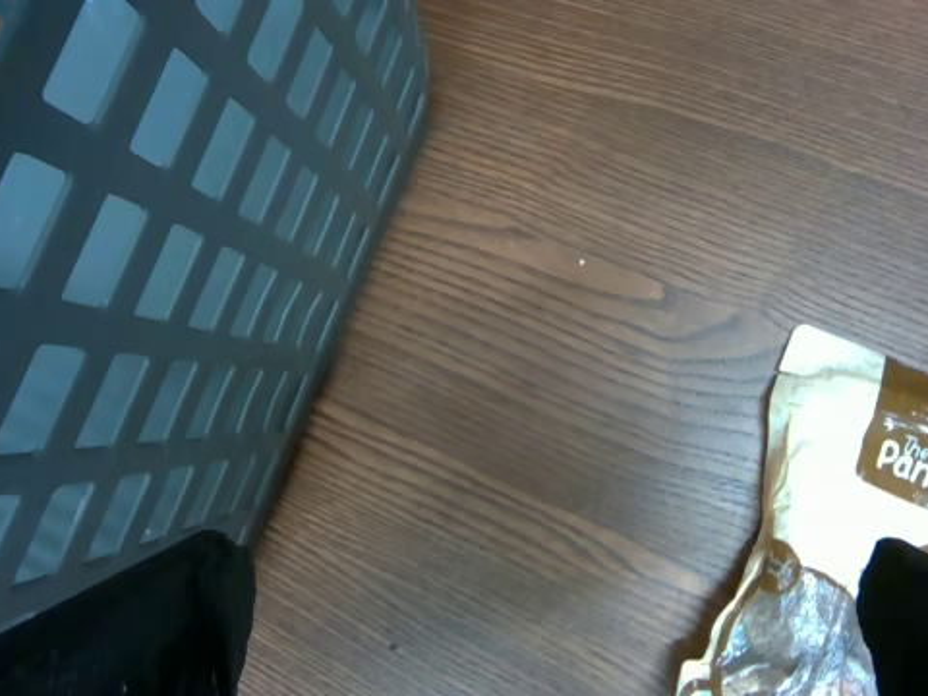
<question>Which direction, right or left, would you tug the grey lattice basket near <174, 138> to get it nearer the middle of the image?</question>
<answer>Right</answer>
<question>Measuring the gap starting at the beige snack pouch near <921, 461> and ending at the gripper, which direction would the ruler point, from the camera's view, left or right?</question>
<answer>Left</answer>
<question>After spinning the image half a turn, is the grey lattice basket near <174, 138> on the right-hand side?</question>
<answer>Yes</answer>
